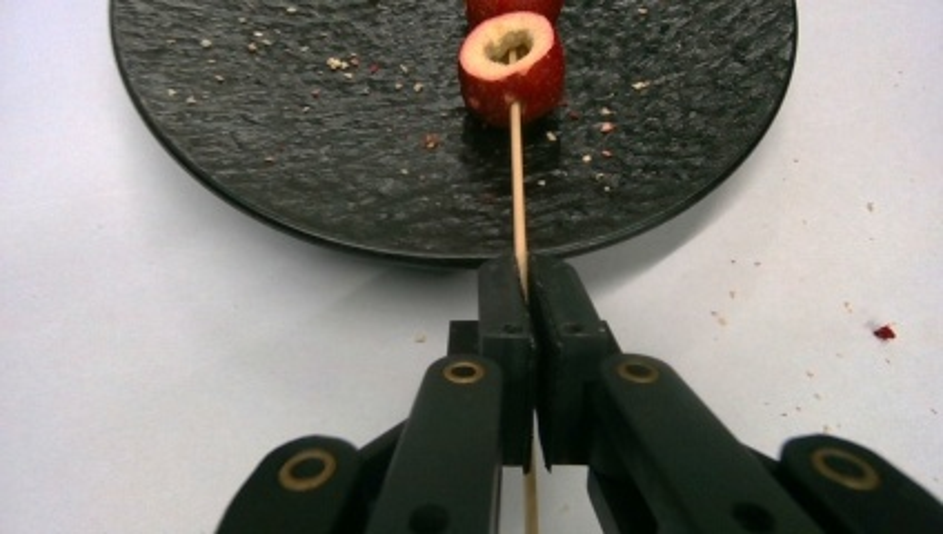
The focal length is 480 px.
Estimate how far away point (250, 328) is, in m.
0.128
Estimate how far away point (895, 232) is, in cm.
14.7
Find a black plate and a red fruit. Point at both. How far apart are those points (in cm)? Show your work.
Black plate: pixel (345, 150), depth ≈ 13.4 cm
Red fruit: pixel (499, 83), depth ≈ 13.1 cm
Difference in the image plane ≈ 4.6 cm
Depth difference = 13.4 - 13.1 = 0.3 cm
Distance = sqrt(difference in the image plane^2 + depth difference^2) = sqrt(4.6^2 + 0.3^2) = 4.6 cm
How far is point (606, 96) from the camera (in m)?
0.149
